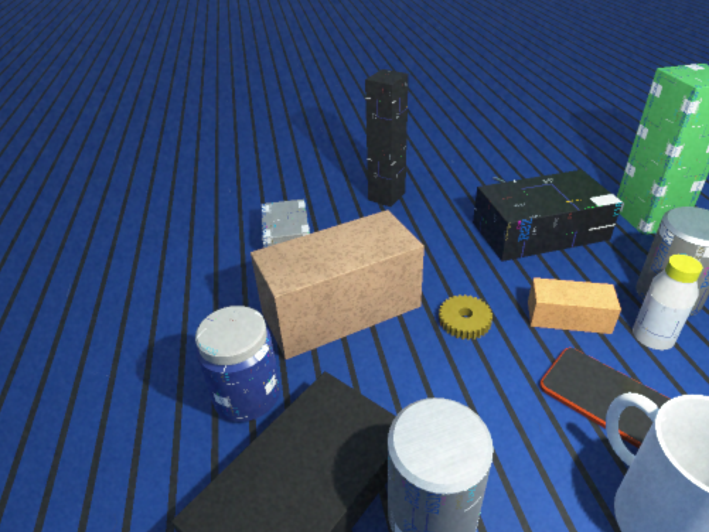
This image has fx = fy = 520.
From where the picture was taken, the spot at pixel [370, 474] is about 43.1 cm away.
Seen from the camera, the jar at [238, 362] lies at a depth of 46.4 cm.
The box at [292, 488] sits 42.5 cm from the camera.
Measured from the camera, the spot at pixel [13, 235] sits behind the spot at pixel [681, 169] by 11.9 cm.
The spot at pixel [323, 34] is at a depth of 151.1 cm.
